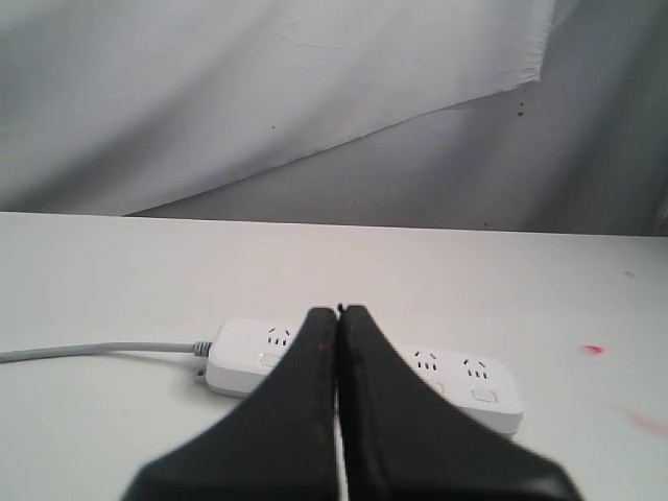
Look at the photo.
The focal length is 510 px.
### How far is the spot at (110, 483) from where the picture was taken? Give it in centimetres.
Around 31.2 cm.

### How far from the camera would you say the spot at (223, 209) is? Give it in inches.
Around 31.3 in.

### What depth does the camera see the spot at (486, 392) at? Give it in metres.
Around 0.401 m.

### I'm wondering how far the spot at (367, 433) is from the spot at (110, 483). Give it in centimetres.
Around 30.9 cm.

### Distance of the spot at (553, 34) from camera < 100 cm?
Yes.

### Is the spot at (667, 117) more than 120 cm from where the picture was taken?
No.

